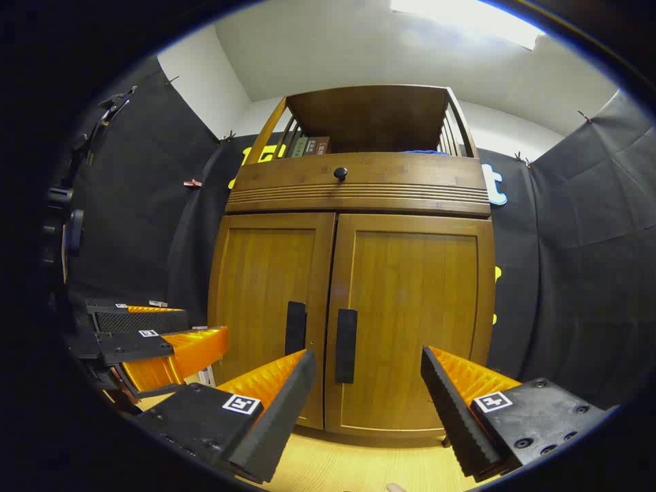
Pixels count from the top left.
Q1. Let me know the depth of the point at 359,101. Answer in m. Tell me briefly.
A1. Somewhere near 0.616 m.

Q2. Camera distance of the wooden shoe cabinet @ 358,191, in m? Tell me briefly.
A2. Close to 0.390 m.

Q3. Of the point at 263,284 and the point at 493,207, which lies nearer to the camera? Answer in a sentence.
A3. I'd say the point at 263,284.

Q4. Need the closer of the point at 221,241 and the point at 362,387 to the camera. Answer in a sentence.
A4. The point at 362,387 sits closer.

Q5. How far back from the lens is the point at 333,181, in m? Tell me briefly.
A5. Somewhere near 0.413 m.

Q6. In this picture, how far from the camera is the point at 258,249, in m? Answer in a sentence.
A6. The camera is 0.418 m from the point at 258,249.

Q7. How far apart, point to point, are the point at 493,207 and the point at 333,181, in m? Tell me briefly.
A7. 0.896 m or so.

